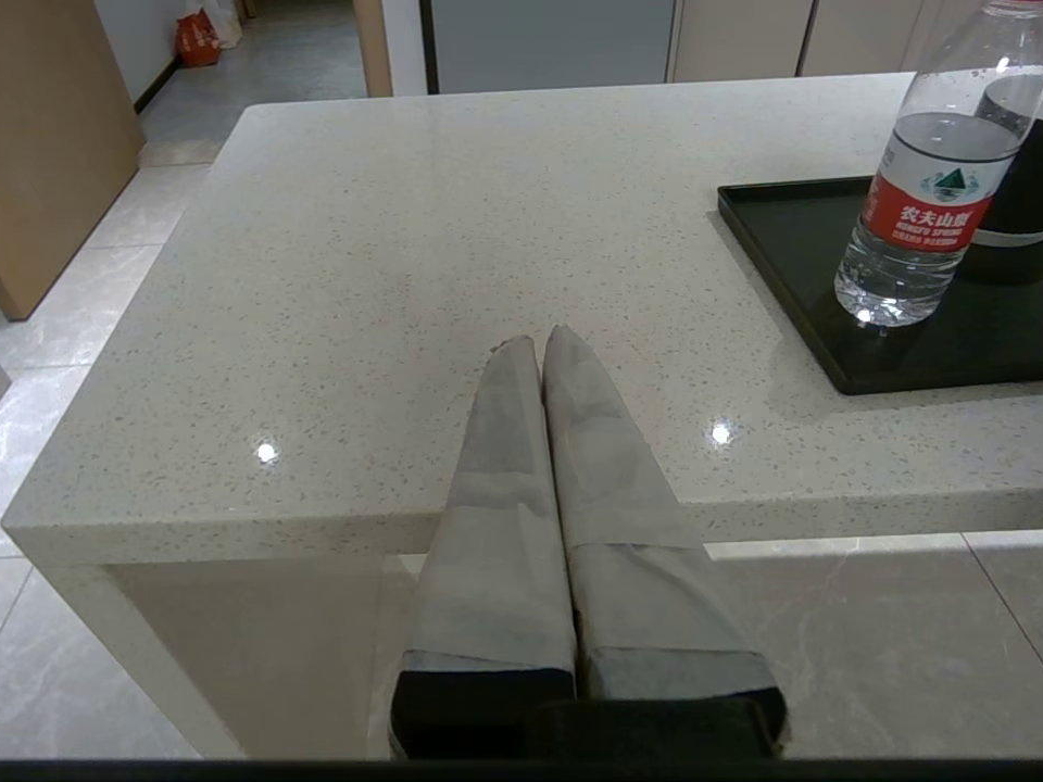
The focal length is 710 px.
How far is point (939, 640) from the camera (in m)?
1.030
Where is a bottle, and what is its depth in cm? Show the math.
Location: (974, 99)
Endpoints: (894, 130), (998, 182)
Span in the image = √((998 - 894)² + (182 - 130)²) = 116 px
True span ≈ 6.3 cm
Distance = focal length × true span / span in the image = 710 × 6.3 / 116 = 38.6 cm
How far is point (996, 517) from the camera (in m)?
0.373
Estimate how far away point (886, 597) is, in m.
1.081
